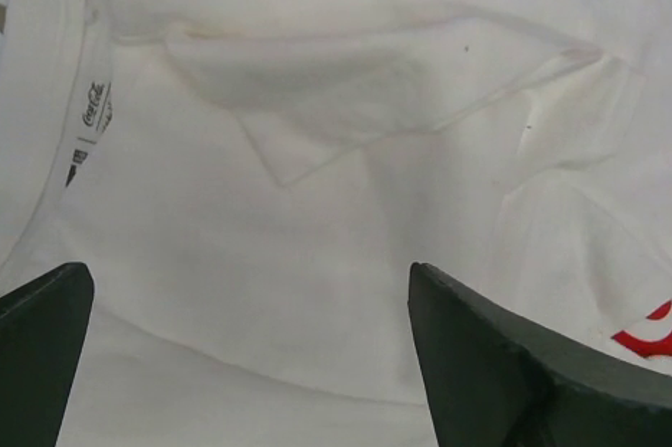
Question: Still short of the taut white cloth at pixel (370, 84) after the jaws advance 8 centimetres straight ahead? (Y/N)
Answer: Y

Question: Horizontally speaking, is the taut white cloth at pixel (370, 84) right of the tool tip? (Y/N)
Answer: Y

